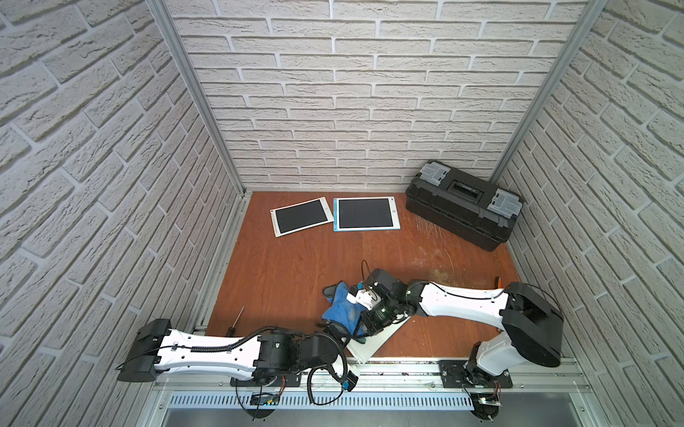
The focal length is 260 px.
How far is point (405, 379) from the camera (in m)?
0.750
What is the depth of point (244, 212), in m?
1.154
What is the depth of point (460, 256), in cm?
100.6
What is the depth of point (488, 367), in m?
0.618
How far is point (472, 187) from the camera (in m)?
1.008
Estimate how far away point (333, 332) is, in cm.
66.7
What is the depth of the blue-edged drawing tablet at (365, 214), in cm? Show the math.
Opposite edges: (332, 214), (398, 213)
Actual size ≈ 29.2 cm
Size in pixels = √((398 − 332)² + (214 − 213)²) = 66 px
Depth = focal length × actual size / size in pixels = 260 × 29.2 / 66 = 115.0 cm
